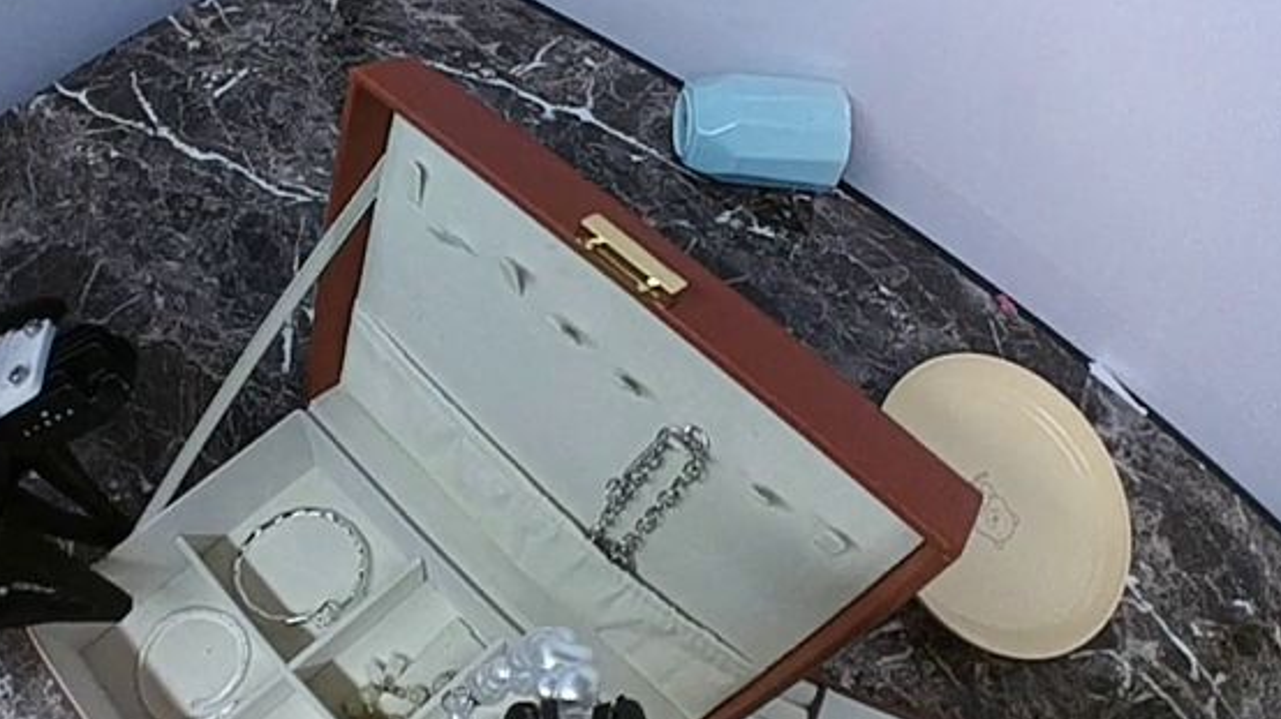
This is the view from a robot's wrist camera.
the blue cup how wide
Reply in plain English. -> 2.9in wide.
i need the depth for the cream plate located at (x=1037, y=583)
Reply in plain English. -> The cream plate located at (x=1037, y=583) sits about 15.9in away.
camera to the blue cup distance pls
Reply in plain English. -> Estimated at 19.9in.
